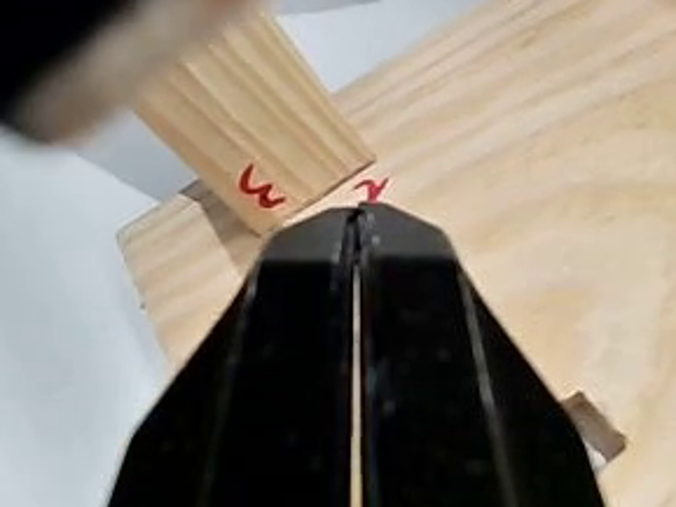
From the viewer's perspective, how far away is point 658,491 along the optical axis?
0.443 feet

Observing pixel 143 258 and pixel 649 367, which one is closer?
pixel 649 367

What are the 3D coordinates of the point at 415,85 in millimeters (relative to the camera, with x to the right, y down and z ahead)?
(23, -50, 204)

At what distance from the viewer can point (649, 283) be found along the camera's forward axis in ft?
0.493

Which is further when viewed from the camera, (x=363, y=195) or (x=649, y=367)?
(x=363, y=195)

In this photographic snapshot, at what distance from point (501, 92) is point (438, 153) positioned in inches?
1.01

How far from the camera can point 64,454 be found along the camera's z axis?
193 millimetres

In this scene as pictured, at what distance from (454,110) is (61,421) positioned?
136mm

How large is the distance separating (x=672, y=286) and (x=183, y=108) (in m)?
0.114

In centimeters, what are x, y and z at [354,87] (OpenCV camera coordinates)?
(0.5, -5.1, 21.3)

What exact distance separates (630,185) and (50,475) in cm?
16.1

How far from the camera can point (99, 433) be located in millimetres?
193

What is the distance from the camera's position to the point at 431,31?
215 mm

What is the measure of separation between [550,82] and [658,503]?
0.348 feet

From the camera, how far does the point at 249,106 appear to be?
168mm

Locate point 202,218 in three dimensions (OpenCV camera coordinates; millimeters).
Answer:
(-40, -11, 208)

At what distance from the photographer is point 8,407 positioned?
206 mm

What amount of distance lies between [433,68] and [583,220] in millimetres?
70

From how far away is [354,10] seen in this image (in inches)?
9.99

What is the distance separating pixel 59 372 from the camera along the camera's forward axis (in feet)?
0.678
